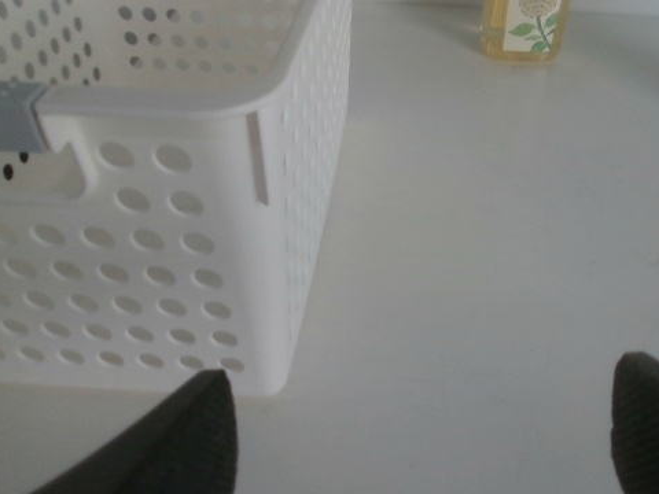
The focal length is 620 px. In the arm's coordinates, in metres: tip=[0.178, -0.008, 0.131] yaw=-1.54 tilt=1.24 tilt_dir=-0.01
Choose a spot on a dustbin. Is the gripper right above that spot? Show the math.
Dustbin: at (150, 206)
Where the gripper would land: below the image
Gap right in the image ≈ -0.079 m
Gap up in the image ≈ 0.078 m
Image right, in the arm's axes = (cos(yaw), sin(yaw)) = (cos(-1.54), sin(-1.54)) = (0.031, -1.000)
Image up, in the arm's axes = (-sin(yaw), cos(yaw)) = (1.000, 0.031)
Move = gap right * image right + gap up * image up = -0.079 * (0.031, -1.000) + 0.078 * (1.000, 0.031) = (0.076, 0.081) m
Target = tip + move = (0.178, -0.008) + (0.076, 0.081) = (0.254, 0.073) m
Length of the move = sqrt(0.076^2 + 0.081^2) = 0.111 m
Lined up (within 0.02 m)? 0.111 >= 0.02, so no
